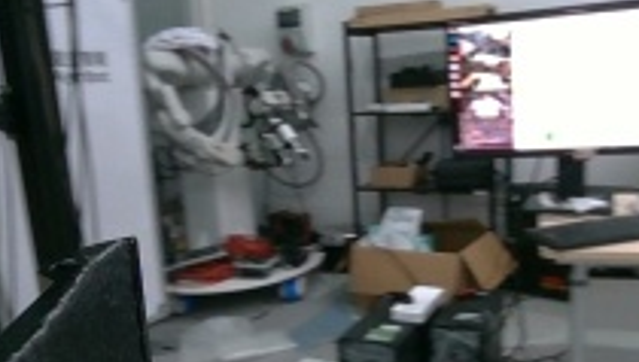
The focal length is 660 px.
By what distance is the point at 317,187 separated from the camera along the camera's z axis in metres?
3.679

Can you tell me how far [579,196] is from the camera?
179.3 cm

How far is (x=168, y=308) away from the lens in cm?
301.0

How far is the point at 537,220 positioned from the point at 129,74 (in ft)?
5.528

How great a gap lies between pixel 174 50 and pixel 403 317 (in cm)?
182.4

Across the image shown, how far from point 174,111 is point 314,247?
1033 millimetres

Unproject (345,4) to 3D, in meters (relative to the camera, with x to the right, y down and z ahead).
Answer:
(0.135, -0.883, 3.437)

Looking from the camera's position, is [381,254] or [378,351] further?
[381,254]

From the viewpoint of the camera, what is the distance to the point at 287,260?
10.646 feet

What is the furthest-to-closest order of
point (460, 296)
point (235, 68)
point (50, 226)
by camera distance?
point (235, 68) → point (460, 296) → point (50, 226)

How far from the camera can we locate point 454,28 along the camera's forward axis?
5.759 ft

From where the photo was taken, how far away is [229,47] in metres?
3.258

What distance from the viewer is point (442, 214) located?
3284 mm

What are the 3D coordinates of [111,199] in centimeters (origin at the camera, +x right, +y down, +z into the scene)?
(-79.8, 7.5, 257.6)

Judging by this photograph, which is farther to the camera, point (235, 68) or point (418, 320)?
point (235, 68)

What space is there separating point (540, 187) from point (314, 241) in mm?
1251

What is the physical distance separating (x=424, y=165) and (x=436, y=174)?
0.216 metres

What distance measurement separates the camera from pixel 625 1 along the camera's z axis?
5.240 ft

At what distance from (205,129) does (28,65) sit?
177.9 centimetres

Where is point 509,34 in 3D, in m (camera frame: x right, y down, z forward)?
(0.482, -0.366, 1.694)

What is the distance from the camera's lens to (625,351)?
2307mm

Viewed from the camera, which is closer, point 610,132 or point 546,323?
point 610,132

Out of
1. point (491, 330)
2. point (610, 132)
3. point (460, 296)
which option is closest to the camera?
point (610, 132)
